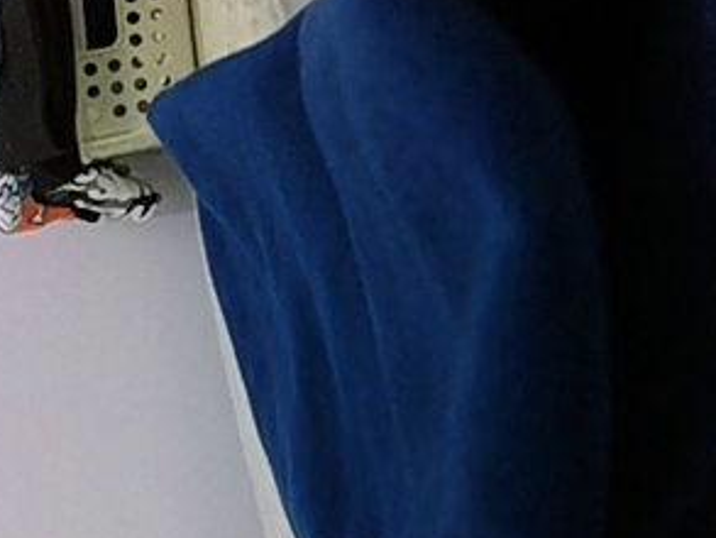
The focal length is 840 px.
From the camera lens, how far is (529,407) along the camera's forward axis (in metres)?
0.061

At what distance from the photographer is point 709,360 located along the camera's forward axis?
2.44 inches

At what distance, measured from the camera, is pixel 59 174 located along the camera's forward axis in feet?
1.643

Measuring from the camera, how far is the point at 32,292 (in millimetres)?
751

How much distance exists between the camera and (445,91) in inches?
2.66

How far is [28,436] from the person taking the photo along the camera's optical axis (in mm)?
734

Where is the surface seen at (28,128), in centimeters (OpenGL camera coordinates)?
(-19.8, 8.6, -47.2)

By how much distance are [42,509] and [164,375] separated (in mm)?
174

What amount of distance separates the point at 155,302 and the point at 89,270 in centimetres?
7.1

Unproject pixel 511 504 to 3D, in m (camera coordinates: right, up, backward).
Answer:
(0.012, -0.018, -0.061)

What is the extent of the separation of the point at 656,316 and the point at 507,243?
1.4cm

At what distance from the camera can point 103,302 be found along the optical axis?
76.6cm

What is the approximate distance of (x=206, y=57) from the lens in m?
0.480

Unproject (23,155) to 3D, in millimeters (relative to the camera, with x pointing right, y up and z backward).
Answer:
(-205, 72, -484)

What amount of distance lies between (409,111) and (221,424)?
737 millimetres

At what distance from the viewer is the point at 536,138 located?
6.4cm

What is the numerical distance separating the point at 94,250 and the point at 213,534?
29.1 cm
